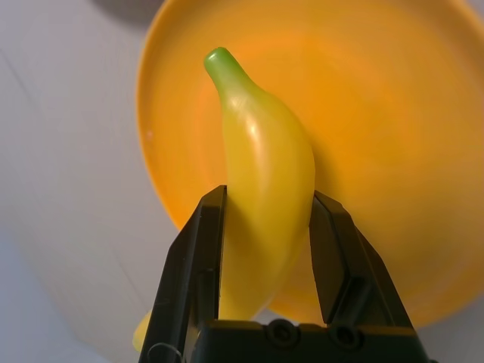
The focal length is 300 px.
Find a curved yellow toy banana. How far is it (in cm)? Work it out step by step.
Position in the image: (269, 160)
Edges: (227, 184), (314, 179)
Span in the image = sqrt((314 - 227)**2 + (184 - 179)**2) = 87 px
Actual span ~ 3.2 cm
Depth = focal length * actual span / span in the image = 300 * 3.2 / 87 = 11.0 cm
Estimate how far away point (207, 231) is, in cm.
8.8
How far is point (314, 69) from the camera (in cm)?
13.5
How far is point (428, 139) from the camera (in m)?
0.12
